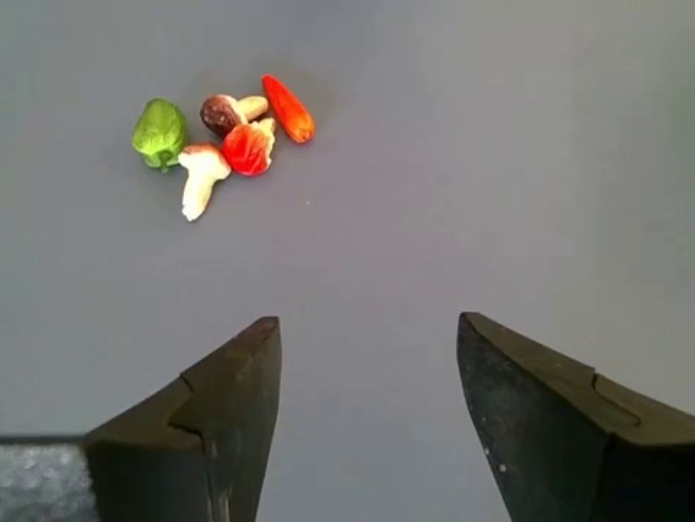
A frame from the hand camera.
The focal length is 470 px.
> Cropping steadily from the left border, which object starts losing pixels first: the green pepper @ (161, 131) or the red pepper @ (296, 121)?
the green pepper
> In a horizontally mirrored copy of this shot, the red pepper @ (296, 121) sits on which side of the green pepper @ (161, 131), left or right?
left
